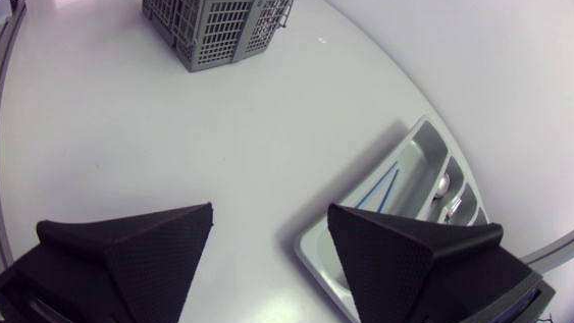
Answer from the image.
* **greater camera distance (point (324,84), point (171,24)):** point (324,84)
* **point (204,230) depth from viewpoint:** 105 millimeters
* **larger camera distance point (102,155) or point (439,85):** point (439,85)
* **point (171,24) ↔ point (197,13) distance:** 70 millimeters
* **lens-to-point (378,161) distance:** 341 millimeters
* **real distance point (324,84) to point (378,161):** 157 millimeters
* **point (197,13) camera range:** 193 millimeters
